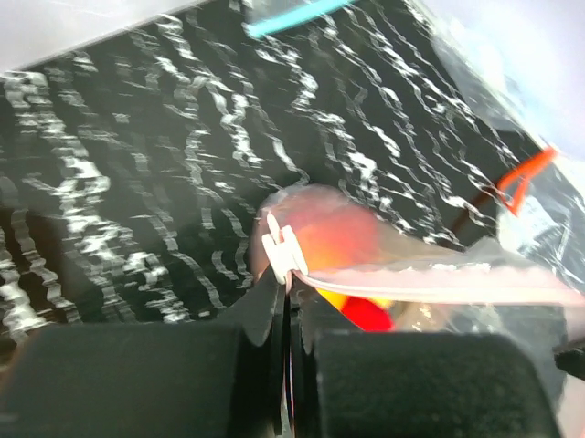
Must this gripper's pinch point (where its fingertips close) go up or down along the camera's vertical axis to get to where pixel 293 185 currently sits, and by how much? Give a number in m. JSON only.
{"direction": "up", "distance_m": 0.068}

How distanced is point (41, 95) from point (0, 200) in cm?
15.1

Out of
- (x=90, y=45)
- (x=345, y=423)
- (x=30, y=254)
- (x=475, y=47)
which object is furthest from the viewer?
(x=475, y=47)

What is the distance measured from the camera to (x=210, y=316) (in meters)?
0.41

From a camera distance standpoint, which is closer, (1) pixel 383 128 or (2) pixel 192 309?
(2) pixel 192 309

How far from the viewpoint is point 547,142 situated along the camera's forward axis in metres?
0.54

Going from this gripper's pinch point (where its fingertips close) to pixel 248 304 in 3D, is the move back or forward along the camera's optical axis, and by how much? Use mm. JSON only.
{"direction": "back", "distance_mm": 56}

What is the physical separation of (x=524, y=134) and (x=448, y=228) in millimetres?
215

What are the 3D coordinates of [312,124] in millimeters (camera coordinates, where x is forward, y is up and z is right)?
(504, 138, 26)

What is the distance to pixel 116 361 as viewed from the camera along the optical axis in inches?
1.22

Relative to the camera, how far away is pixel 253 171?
1.546ft

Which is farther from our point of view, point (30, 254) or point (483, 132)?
point (483, 132)

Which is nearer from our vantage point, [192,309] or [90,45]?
[192,309]

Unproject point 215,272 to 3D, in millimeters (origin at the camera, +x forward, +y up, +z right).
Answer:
(425, -60, -94)

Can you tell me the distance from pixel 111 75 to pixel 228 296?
346 millimetres

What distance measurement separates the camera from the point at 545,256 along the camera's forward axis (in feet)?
1.56

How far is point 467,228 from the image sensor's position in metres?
0.48

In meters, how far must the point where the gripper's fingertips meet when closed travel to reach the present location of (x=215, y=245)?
0.30

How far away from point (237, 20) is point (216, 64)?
0.09 meters

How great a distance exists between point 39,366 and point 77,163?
1.613ft

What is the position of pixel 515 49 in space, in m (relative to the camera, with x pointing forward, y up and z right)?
(0.559, 0.274, 0.351)

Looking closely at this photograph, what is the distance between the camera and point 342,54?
548 mm

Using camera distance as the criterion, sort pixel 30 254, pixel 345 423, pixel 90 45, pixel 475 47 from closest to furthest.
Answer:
pixel 345 423 < pixel 30 254 < pixel 90 45 < pixel 475 47

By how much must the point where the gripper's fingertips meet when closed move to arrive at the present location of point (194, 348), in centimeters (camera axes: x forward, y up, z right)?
(-11.7, 0.8, -0.7)

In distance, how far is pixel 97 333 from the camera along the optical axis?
1.30 inches

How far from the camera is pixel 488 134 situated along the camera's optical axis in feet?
1.76

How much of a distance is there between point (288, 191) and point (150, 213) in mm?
175
